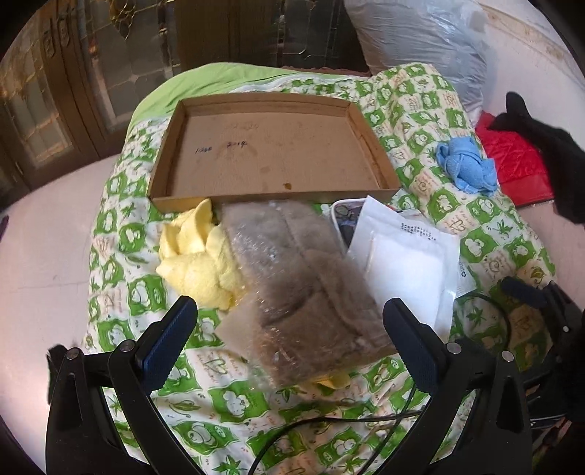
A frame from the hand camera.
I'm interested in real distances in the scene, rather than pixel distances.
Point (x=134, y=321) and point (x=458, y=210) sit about 37 centimetres from each other.
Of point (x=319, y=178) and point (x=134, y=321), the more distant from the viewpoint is point (x=319, y=178).
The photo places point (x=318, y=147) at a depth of 31 centimetres.
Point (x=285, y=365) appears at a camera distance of 11 centimetres.
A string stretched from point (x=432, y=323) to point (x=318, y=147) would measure 27 centimetres.
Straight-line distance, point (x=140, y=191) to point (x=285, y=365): 25 centimetres.
